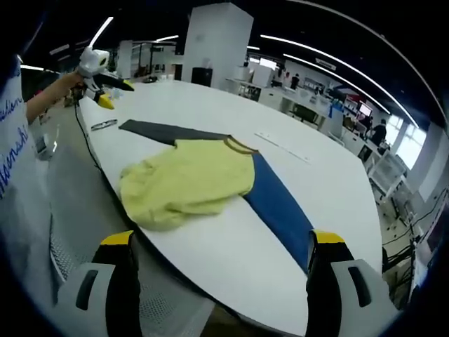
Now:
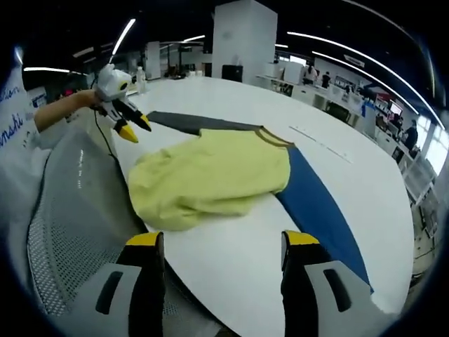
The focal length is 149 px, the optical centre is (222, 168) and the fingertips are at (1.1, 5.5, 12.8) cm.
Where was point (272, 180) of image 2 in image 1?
[240, 184]
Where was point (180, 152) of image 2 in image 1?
[161, 162]
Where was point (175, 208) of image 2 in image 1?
[165, 212]
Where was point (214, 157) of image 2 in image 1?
[190, 166]
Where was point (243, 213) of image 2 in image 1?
[218, 213]
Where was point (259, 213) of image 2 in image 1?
[231, 212]
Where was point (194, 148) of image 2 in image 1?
[172, 159]
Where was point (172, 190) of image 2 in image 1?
[159, 197]
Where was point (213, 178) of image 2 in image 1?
[191, 185]
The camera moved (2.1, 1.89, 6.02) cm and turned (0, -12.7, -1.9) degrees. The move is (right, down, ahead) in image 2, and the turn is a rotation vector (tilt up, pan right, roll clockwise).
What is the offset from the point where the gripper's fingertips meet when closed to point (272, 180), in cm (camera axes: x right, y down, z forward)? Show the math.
Match in image 1: (240, 184)
Lens distortion: small
Without the rotation = (240, 184) rotated by (0, 12.7, 1.9) degrees = (274, 186)
Shift in y = 186 - 180 = 6 px, too small to triangulate
Depth ≈ 28.0 cm
Right of the camera ≈ 9.8 cm
Down from the camera ≈ 2.2 cm
From the fingertips = (right, down, depth) - fingertips = (9.8, 2.2, 28.0) - (1.1, 5.5, 12.8) = (8.7, -3.3, 15.2) cm
Is that point where the fingertips would close? no
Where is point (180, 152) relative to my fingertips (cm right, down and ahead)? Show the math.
Match in image 1: (161, 162)
Lens distortion: too large to triangulate
Depth ≈ 34.9 cm
Right of the camera ≈ -10.2 cm
Down from the camera ≈ -4.1 cm
From the fingertips = (right, down, depth) - fingertips = (-10.2, -4.1, 34.9) - (1.1, 5.5, 12.8) = (-11.3, -9.6, 22.1) cm
Is that point where the fingertips would close? no
